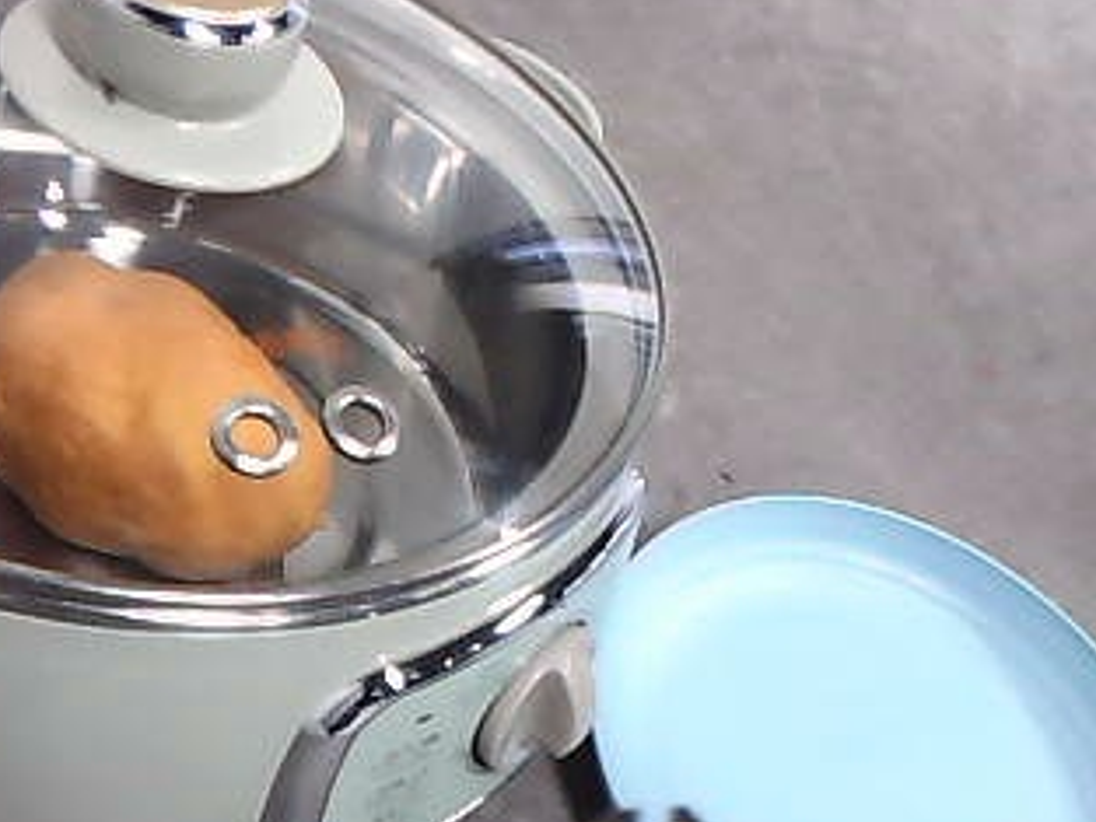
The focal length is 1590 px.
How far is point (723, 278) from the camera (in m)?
0.65
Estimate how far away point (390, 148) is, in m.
0.45
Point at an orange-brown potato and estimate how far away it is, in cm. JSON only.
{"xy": [99, 365], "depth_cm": 35.8}
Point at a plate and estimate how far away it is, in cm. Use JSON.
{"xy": [922, 757], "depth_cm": 50.4}
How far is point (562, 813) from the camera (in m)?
0.45
